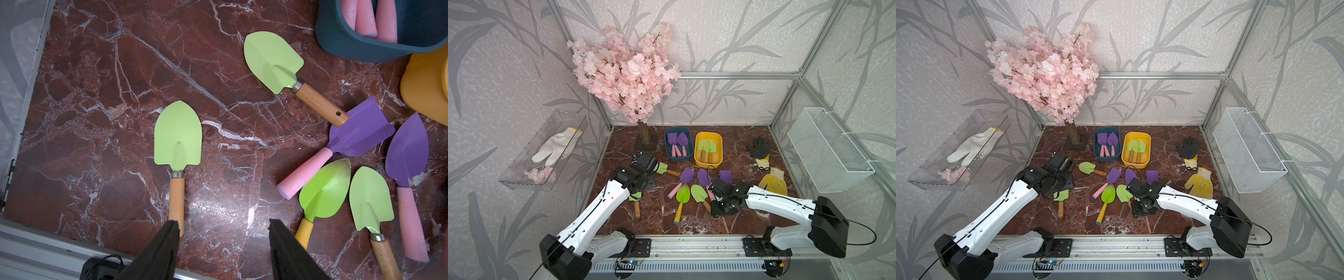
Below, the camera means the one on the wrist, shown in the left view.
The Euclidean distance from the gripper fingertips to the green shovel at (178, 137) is 18.0 cm.
